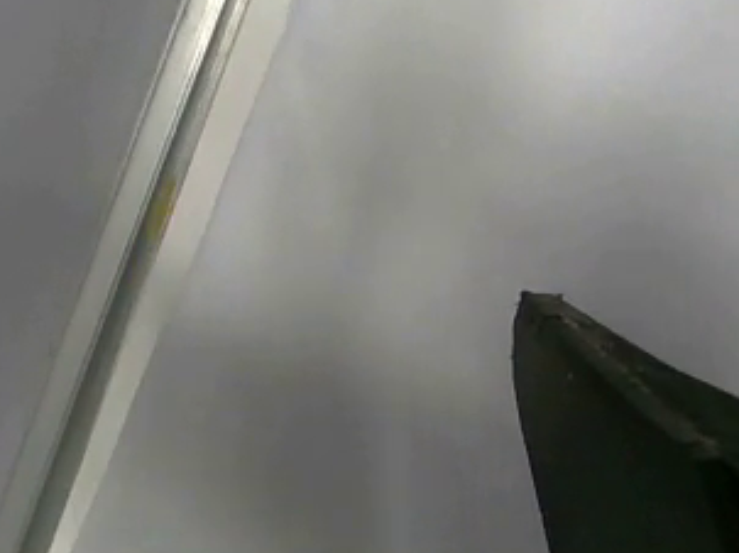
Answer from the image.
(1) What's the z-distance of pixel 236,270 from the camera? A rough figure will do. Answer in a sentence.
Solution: It's 21 cm away.
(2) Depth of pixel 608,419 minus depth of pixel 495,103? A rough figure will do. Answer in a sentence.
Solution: My estimate is -8 cm.
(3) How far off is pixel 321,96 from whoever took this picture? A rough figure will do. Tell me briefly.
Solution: 20 cm.
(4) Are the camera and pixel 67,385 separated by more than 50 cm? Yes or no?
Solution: No
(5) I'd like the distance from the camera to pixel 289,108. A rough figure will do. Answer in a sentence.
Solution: It's 21 cm away.
